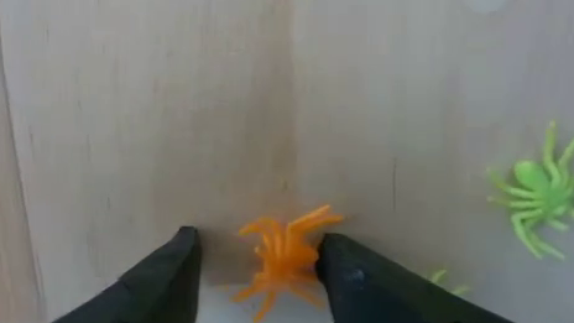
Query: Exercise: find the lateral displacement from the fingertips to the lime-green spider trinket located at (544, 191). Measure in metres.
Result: Right by 0.068 m
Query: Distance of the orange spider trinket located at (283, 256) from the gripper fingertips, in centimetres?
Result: 0.8 cm
